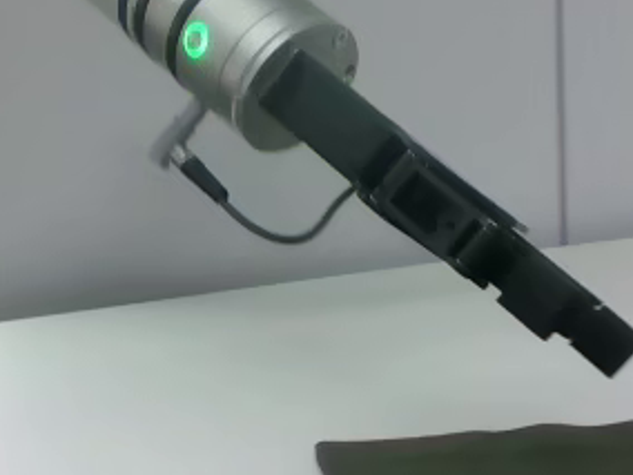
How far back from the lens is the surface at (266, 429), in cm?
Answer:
68.0
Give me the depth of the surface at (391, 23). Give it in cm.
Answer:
88.3
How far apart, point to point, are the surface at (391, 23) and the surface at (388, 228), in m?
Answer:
0.142
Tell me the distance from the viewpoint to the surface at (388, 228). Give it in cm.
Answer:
93.3
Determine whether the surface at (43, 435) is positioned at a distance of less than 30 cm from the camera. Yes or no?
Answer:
no
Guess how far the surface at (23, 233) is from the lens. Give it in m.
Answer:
0.889
